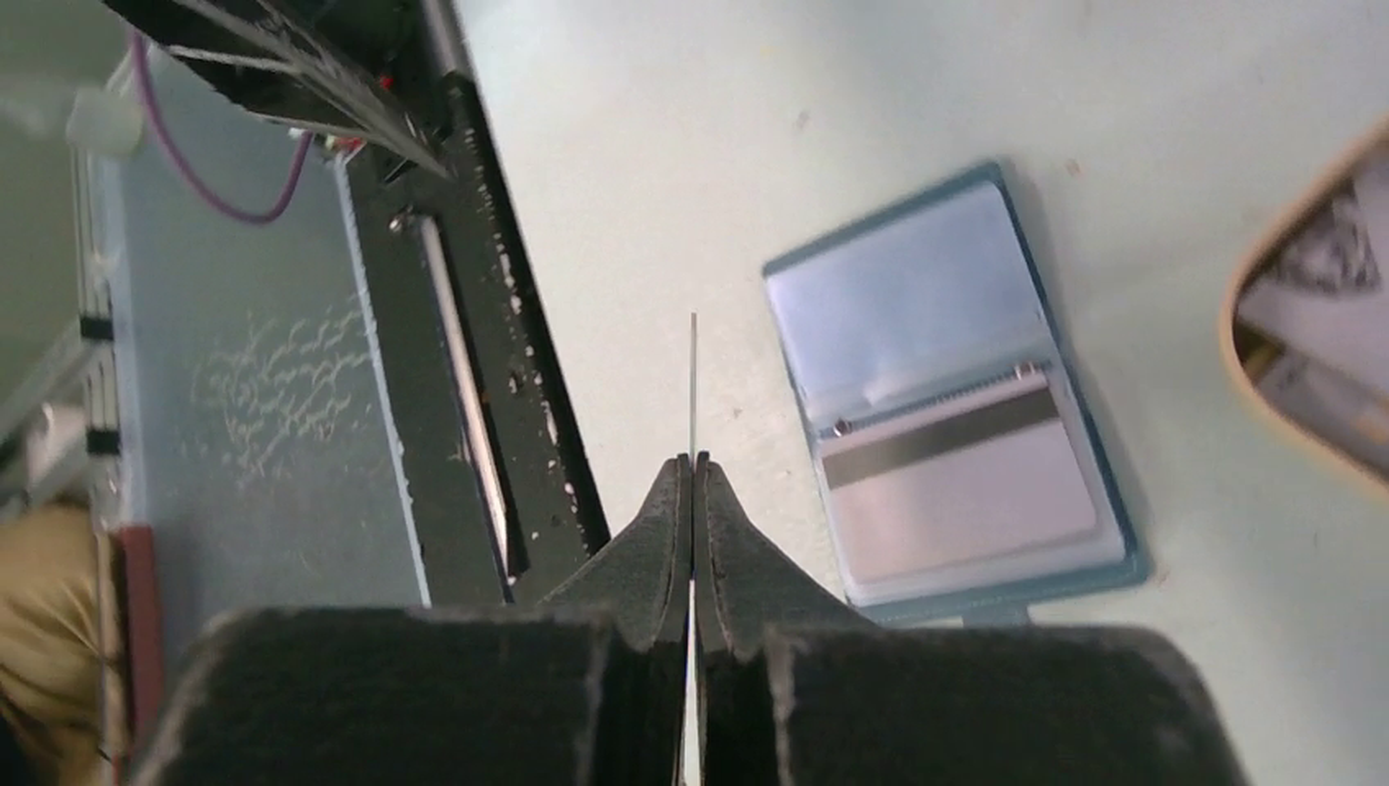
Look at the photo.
To fit around the card holder at pixel (962,465), the fingers should spread 9.5 cm.
The length of the card holder at pixel (962,465) is about 15.1 cm.
